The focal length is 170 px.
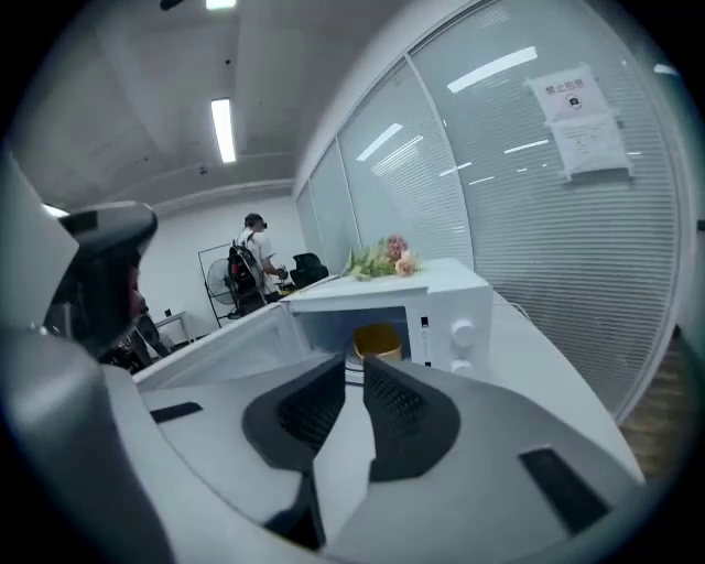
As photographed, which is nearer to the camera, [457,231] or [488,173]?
[488,173]

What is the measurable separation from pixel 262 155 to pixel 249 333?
343.6 centimetres

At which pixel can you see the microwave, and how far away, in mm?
(446,289), 221 mm

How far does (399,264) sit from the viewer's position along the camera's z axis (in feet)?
1.130

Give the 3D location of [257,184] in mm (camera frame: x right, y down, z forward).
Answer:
(-1875, -1821, 2694)

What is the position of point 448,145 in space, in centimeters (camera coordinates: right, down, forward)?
(50.8, -71.8, 68.5)

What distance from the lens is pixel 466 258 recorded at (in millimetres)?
838

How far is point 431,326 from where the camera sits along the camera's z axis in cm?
24.1

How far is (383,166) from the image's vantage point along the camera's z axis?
1129 mm

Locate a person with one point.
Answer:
(259, 245)

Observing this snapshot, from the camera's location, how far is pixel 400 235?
1225 mm

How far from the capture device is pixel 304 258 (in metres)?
1.669

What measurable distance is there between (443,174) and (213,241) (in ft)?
12.665

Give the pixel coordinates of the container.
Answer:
(378,340)

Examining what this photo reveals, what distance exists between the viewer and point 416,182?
3.111ft

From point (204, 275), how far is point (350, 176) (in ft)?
10.841

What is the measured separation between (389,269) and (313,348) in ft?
1.000

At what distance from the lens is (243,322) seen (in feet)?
0.988

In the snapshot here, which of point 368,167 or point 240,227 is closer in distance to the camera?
point 368,167

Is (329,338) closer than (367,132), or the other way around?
(329,338)
